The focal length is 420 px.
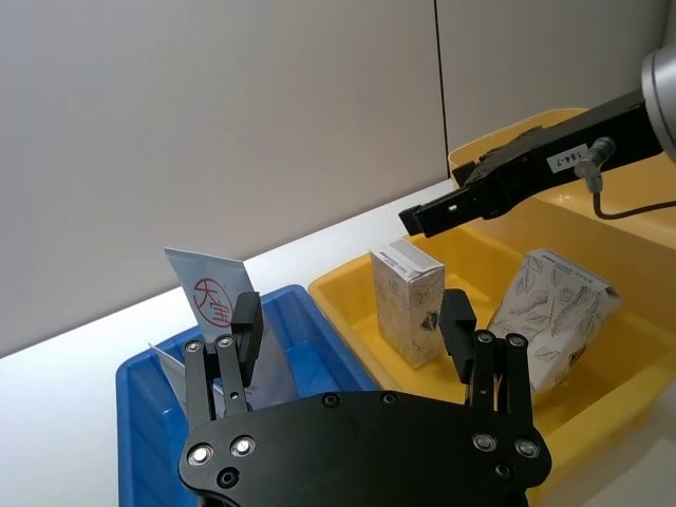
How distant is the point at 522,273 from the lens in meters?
0.306

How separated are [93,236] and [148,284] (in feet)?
0.306

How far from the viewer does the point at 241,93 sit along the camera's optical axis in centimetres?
48.6

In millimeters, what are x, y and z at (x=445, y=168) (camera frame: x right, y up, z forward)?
(179, 143, 687)

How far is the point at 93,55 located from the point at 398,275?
0.372 metres

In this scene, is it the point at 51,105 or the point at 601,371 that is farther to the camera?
the point at 51,105

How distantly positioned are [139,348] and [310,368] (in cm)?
20.9

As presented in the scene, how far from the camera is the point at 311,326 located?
386mm

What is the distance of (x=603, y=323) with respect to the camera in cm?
28.5

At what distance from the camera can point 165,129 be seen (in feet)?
1.530

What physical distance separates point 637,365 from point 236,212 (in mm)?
454

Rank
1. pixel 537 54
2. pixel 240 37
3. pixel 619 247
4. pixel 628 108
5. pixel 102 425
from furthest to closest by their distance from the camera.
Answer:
pixel 537 54 → pixel 240 37 → pixel 102 425 → pixel 619 247 → pixel 628 108

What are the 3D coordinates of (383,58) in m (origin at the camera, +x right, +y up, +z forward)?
(0.062, 0.258, 0.544)

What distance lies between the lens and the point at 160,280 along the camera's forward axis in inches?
21.45

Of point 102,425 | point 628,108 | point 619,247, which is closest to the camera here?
point 628,108

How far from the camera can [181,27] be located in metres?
0.430

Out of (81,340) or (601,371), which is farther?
(81,340)

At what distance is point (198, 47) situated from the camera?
1.457 feet

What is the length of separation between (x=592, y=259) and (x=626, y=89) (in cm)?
64.9

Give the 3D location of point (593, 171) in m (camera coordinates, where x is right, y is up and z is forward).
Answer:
(0.125, 0.041, 0.201)

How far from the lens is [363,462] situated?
4.04 inches

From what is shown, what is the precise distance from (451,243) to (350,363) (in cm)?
20.2

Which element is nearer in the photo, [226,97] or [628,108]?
[628,108]
